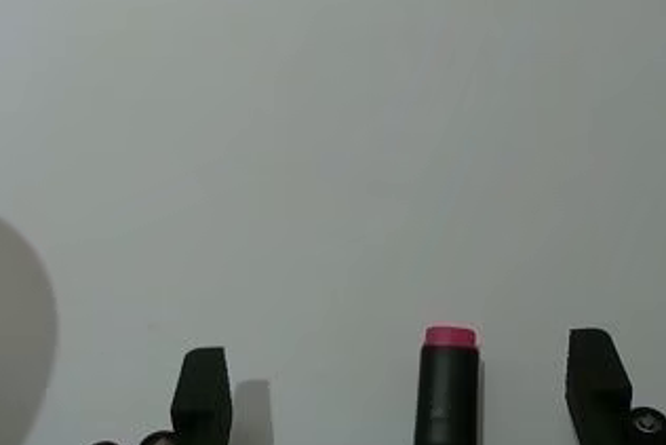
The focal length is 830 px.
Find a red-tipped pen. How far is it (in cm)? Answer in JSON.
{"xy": [445, 441], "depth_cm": 19.5}
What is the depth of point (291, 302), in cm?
23.7
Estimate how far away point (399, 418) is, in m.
0.22
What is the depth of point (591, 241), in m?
0.25
